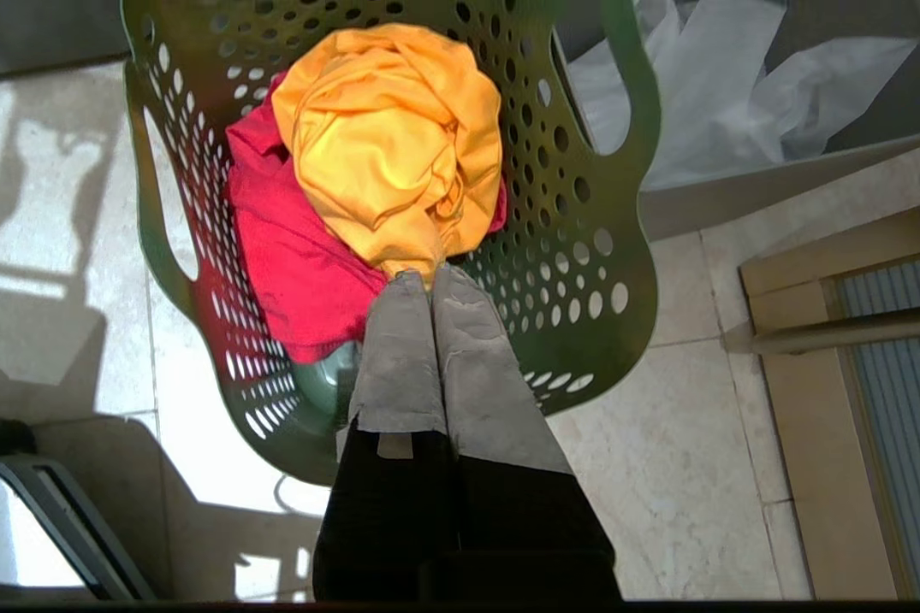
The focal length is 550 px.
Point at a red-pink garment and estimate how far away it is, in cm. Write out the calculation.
Location: (317, 285)
Opposite edges: (235, 123), (346, 340)
Span in pixels = sqrt((346 - 235)**2 + (340 - 123)**2) = 244 px
True span ~ 22.6 cm
Distance from the camera = focal length * true span / span in pixels = 550 * 22.6 / 244 = 50.9 cm
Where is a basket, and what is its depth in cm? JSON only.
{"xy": [561, 268], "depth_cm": 44.8}
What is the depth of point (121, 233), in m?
0.620
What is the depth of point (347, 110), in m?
0.432
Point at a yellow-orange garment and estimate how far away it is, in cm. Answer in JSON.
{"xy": [386, 98], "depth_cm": 42.5}
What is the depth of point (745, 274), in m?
0.689
